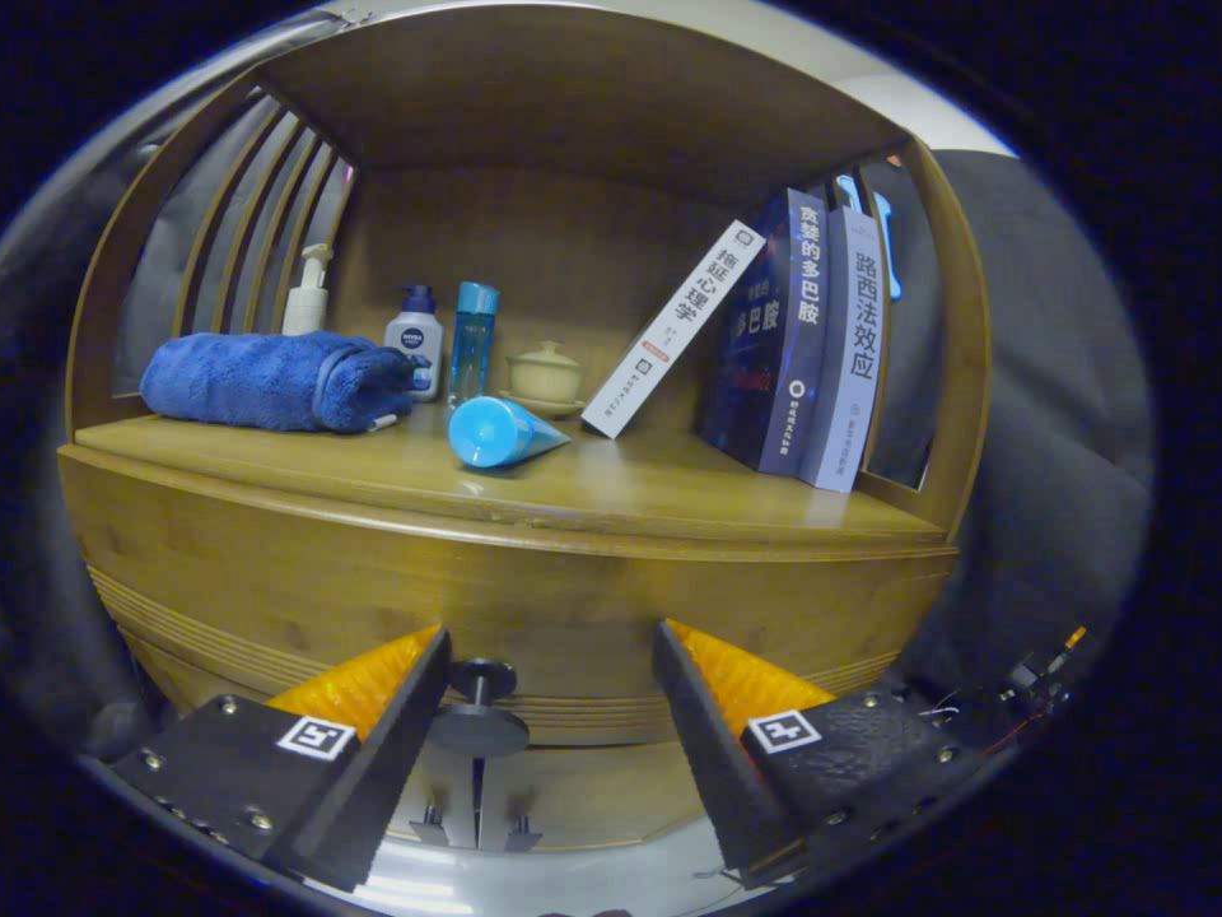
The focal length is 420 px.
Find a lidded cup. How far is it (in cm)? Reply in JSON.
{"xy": [545, 373], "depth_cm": 37.2}
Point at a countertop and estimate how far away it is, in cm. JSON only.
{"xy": [648, 489], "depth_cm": 18.3}
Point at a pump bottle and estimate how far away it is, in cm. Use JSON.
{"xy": [306, 297], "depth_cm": 33.3}
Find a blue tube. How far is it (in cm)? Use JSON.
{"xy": [500, 432], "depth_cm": 17.1}
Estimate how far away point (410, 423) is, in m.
0.28
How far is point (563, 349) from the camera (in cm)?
46.8
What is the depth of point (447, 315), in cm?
44.2
